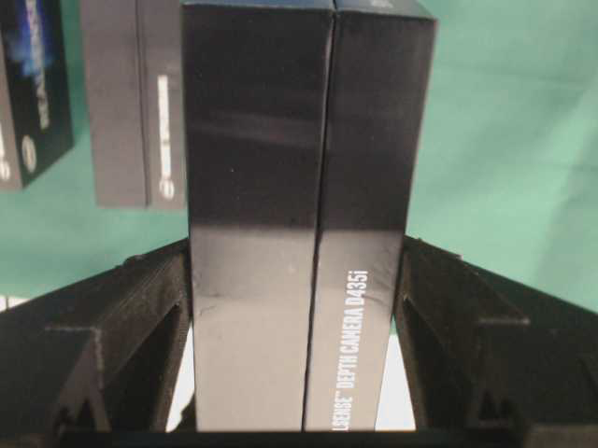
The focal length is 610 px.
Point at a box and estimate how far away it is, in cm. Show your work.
Pixel: (304, 187)
Opposite edges: (189, 216), (406, 216)
Apparent span = 406 - 189 = 217 px
Physical span ≈ 4.9 cm
Depth = focal length × physical span / apparent span = 610 × 4.9 / 217 = 13.8 cm
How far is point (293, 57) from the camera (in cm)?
11.9
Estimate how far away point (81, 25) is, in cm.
32.8
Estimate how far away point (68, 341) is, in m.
0.090
